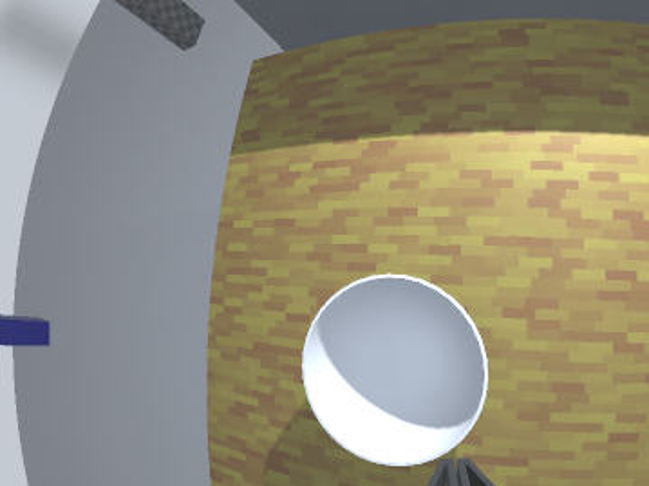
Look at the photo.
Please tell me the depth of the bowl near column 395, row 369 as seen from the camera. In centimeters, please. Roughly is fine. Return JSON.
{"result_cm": 39}
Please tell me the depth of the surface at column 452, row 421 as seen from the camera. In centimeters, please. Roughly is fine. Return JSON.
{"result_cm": 33}
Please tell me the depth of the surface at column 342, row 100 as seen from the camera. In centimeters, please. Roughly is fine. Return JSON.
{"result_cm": 49}
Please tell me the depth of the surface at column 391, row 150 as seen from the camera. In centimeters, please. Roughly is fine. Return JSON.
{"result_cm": 45}
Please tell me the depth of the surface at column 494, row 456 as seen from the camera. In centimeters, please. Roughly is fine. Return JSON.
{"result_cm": 33}
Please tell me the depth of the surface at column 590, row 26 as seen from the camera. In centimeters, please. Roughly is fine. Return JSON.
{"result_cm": 35}
